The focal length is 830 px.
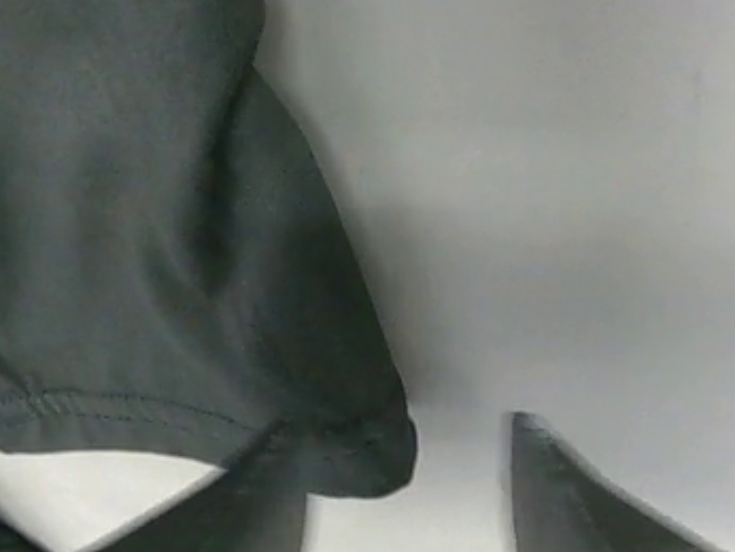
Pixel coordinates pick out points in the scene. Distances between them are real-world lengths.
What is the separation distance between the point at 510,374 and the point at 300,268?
47 millimetres

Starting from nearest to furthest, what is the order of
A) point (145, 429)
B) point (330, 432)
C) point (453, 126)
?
point (453, 126), point (330, 432), point (145, 429)

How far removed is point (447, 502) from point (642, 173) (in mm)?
100

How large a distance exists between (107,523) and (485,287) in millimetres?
174

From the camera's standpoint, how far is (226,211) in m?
0.136

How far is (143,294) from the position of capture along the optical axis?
6.15 inches

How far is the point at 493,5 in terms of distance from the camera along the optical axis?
0.114 m

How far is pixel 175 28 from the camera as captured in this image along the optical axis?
0.121 meters

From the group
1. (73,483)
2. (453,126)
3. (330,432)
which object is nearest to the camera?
(453,126)

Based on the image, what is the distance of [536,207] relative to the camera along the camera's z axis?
132 mm

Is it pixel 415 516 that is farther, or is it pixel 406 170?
pixel 415 516

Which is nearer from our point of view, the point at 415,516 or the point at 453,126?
the point at 453,126

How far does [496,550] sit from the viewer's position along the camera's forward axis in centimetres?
19.8

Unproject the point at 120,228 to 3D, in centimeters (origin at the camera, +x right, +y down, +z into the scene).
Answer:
(-4.4, -0.8, 15.0)

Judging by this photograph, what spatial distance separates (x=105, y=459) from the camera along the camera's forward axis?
23.5 cm

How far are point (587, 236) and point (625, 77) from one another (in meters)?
0.028

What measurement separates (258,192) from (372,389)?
4.3 cm

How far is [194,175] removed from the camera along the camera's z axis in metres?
0.132

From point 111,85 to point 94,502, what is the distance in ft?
0.545

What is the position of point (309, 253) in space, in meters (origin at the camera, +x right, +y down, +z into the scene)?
(-0.010, -0.004, 0.139)

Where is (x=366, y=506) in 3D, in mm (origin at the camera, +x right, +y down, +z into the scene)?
(0, 58, 204)

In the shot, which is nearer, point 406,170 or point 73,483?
point 406,170

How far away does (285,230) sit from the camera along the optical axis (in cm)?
13.6
